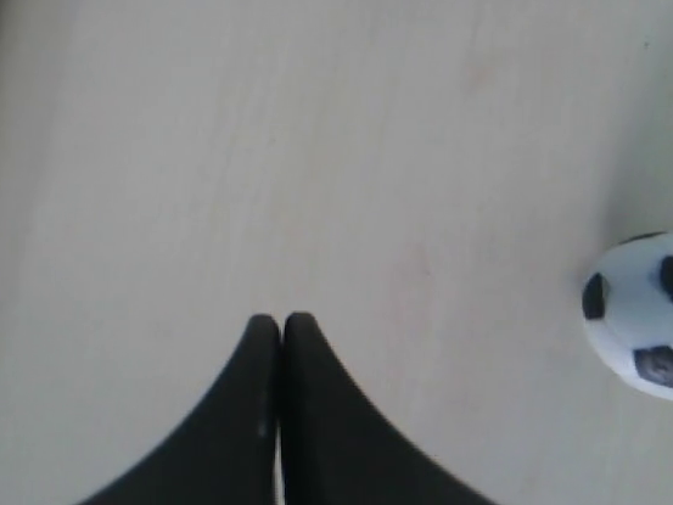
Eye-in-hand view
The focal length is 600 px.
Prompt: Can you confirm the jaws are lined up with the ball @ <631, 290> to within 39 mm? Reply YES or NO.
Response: NO

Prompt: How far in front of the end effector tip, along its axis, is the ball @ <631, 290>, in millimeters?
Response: 6 mm

